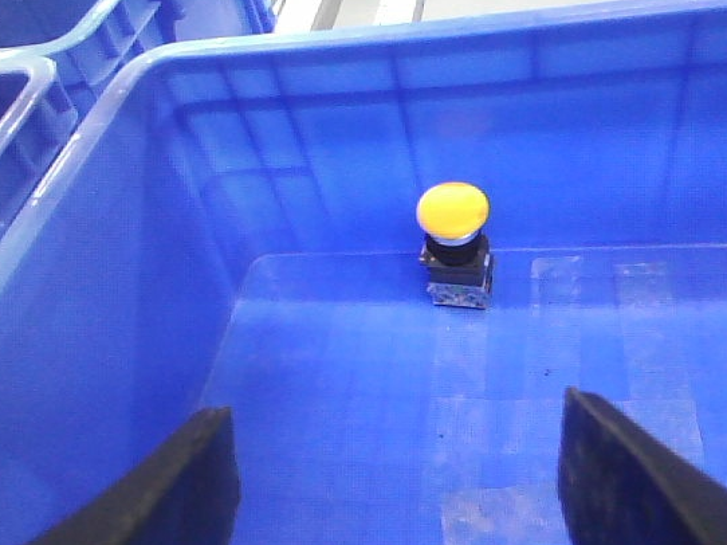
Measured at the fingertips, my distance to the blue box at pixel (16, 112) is thirty-two centimetres.
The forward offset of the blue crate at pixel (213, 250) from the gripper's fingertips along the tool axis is thirty centimetres.
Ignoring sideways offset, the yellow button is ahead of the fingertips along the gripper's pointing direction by twenty-five centimetres.
